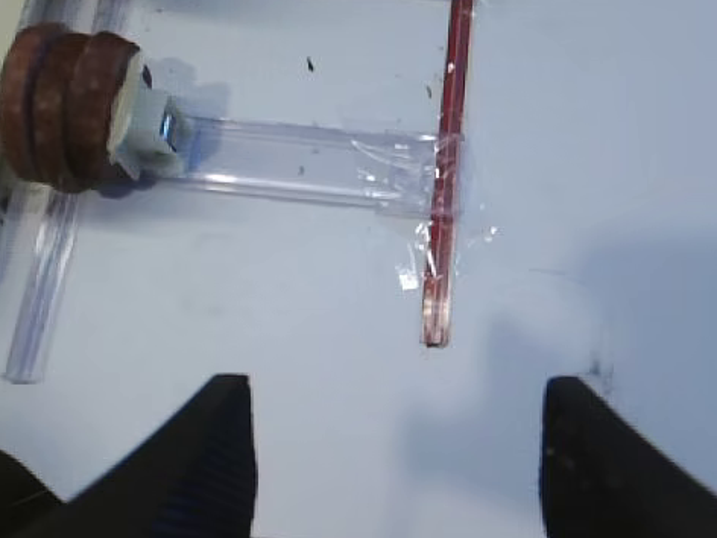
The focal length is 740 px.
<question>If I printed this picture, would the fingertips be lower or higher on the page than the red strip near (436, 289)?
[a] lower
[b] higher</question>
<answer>[a] lower</answer>
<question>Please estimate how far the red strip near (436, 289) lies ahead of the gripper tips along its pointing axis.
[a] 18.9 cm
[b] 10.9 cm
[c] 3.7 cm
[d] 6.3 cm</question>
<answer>[a] 18.9 cm</answer>
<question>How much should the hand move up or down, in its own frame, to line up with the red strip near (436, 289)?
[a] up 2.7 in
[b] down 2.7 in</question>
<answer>[b] down 2.7 in</answer>
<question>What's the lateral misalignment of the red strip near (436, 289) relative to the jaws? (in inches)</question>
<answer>Right 0.7 in.</answer>
